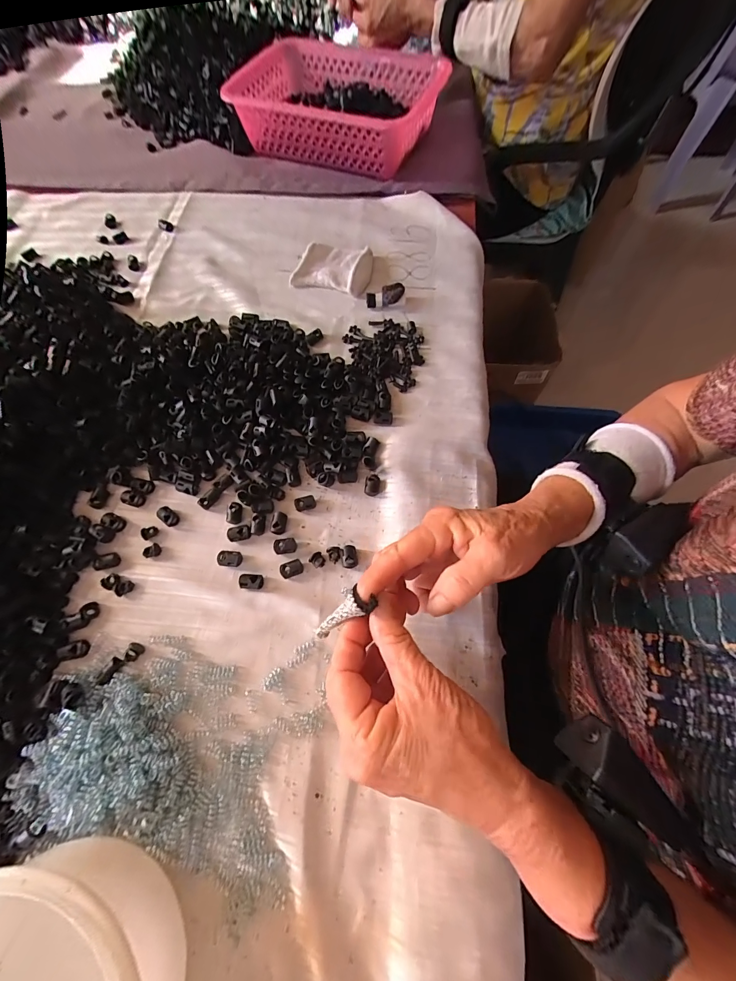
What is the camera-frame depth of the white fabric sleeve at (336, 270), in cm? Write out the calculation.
Opposite edges: (299, 261), (372, 274)
Real size parallel to the image plane ≈ 9.6 cm
Size in pixels = sqrt((372 - 299)^2 + (274 - 261)^2) = 74 px
Focal length ≈ 350 px
Depth = focal length * real size / size in pixels = 350 * 9.6 / 74 = 45.4 cm
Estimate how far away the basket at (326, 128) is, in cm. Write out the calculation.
Opposite edges: (226, 81), (431, 123)
Real size parallel to the image plane ≈ 30.8 cm
Size in pixels = sqrt((431 - 226)^2 + (123 - 81)^2) = 209 px
Depth = focal length * real size / size in pixels = 350 * 30.8 / 209 = 51.6 cm
